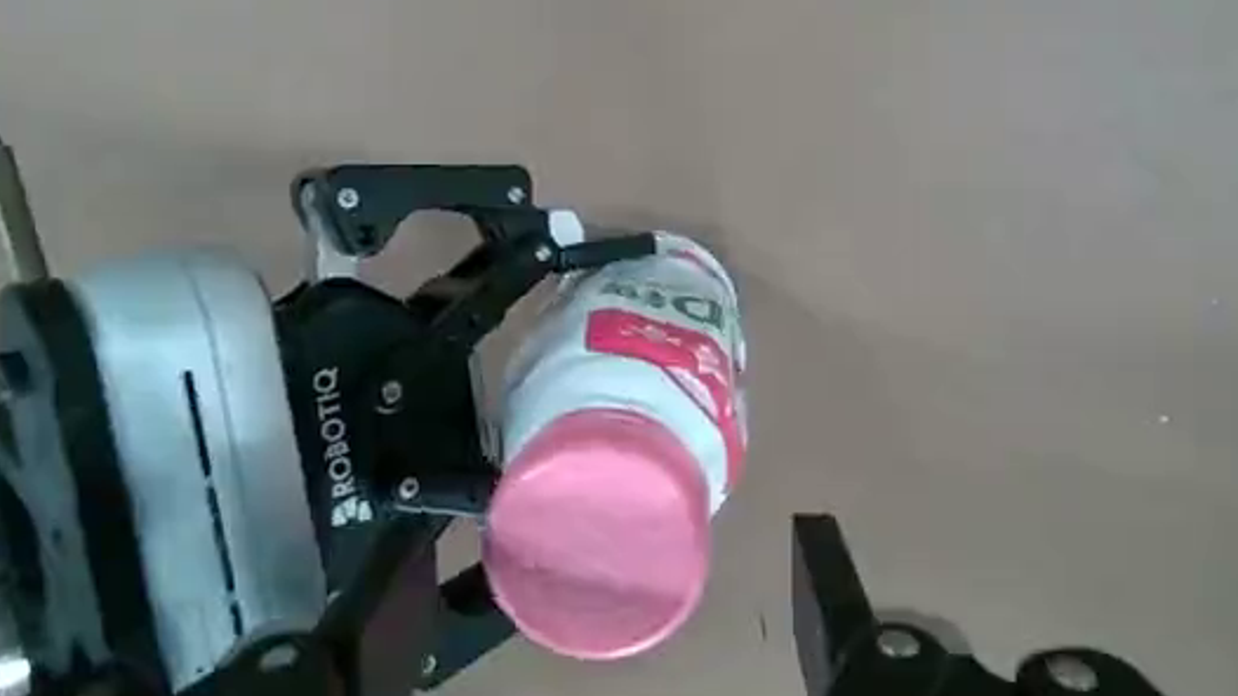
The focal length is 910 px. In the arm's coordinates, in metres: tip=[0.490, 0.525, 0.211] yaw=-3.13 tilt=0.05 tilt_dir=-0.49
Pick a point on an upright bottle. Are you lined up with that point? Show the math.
Upright bottle: pixel (622, 410)
Going straight down, the gripper lands at: (619, 544)
Error right in the picture ≈ -0.001 m
Error up in the picture ≈ 0.018 m
Picture right, in the arm's axes = (cos(yaw), sin(yaw)) = (cos(-3.13), sin(-3.13)) = (-1.000, -0.012)
Picture up, in the arm's axes = (-sin(yaw), cos(yaw)) = (0.012, -1.000)
Move = error right * picture right + error up * picture up = -0.001 * (-1.000, -0.012) + 0.018 * (0.012, -1.000) = (0.001, -0.018) m
Target = tip + move = (0.490, 0.525) + (0.001, -0.018) = (0.491, 0.507) m
Distance to move = sqrt(0.001^2 + (-0.018)^2) = 0.018 m
Lined up (within 0.02 m)? 0.018 < 0.02, so yes
